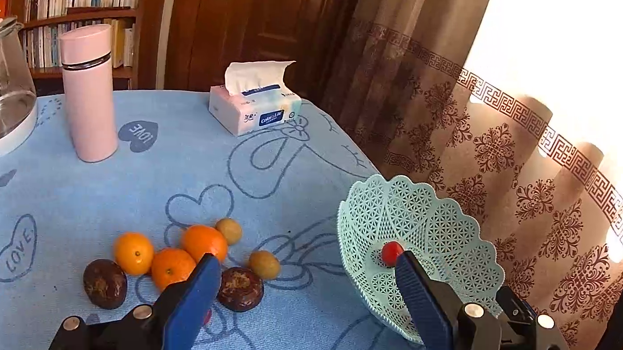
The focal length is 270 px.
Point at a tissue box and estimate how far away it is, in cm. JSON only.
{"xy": [267, 106], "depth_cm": 39.9}
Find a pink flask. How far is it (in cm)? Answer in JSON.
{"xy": [86, 62], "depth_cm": 19.3}
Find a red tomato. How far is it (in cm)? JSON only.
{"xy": [393, 247], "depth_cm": 27.6}
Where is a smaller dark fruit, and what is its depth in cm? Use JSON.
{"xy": [104, 279], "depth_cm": 15.8}
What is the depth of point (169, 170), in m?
0.298
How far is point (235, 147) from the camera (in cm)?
36.6
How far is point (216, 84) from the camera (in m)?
1.207
